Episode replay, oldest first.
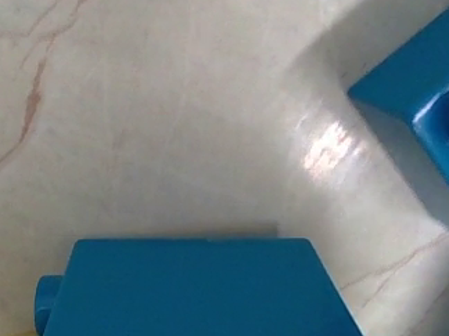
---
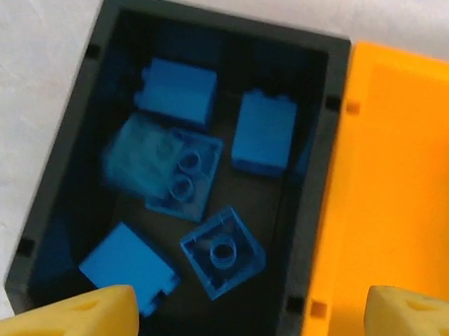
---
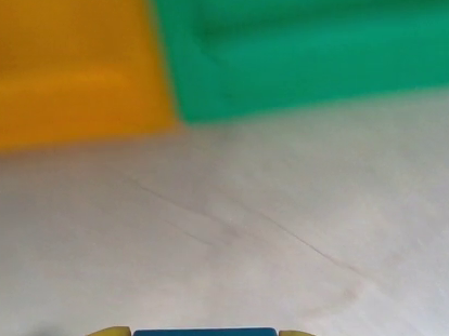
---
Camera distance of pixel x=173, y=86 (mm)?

138 millimetres

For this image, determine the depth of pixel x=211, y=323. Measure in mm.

175 millimetres

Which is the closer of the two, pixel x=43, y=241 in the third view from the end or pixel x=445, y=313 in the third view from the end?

Pixel x=43, y=241 in the third view from the end

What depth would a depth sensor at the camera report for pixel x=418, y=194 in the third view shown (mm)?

174 millimetres

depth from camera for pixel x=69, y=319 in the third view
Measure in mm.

180 millimetres

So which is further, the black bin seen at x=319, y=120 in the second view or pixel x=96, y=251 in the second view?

Pixel x=96, y=251 in the second view

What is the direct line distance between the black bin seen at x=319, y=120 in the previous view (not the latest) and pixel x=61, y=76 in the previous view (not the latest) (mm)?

179 millimetres

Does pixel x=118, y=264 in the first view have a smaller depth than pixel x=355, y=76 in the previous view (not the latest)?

Yes

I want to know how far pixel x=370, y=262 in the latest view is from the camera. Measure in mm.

173 millimetres

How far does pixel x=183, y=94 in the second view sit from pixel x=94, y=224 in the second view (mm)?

86 millimetres

